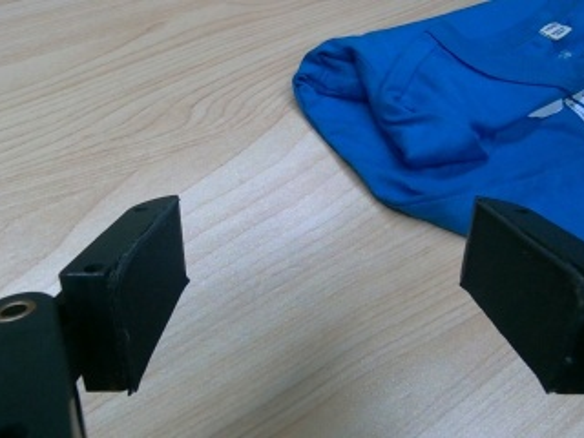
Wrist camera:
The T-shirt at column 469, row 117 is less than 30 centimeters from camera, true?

Yep

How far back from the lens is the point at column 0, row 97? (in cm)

Somewhere near 19.6 centimeters.

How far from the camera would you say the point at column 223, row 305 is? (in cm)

Looks like 15.1 centimeters.

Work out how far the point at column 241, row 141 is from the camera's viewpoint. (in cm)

19.2 centimeters.

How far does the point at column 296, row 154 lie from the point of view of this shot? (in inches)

7.5 inches or so.

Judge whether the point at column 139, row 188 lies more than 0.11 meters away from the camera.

Yep

